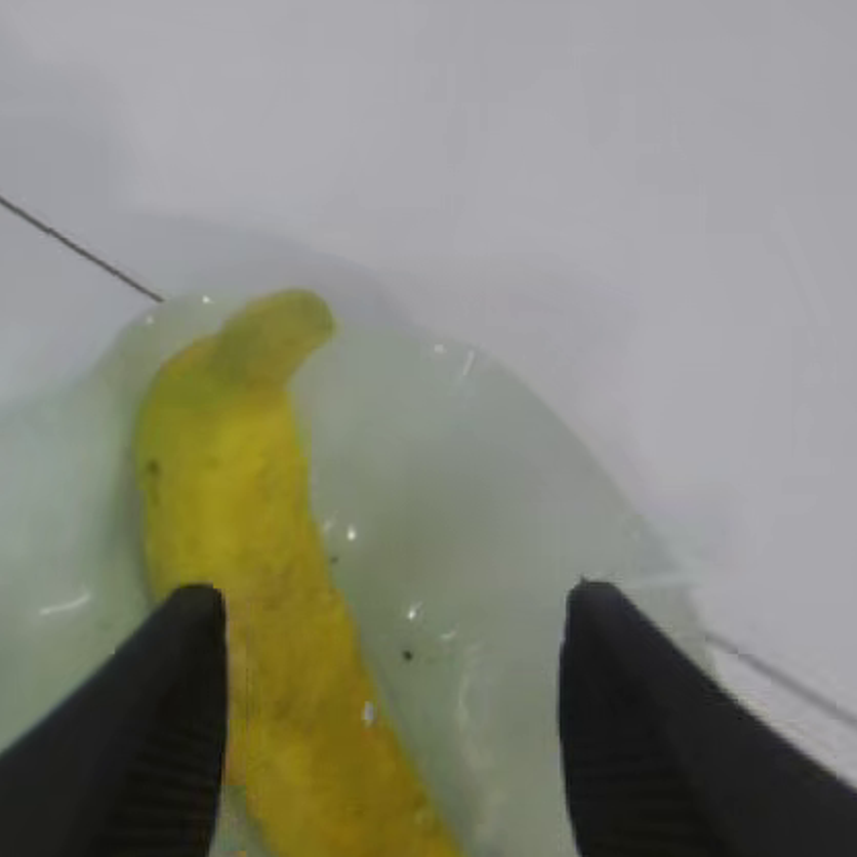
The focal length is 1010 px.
- fingertips → the banana at column 357, row 835: 13.3 cm.
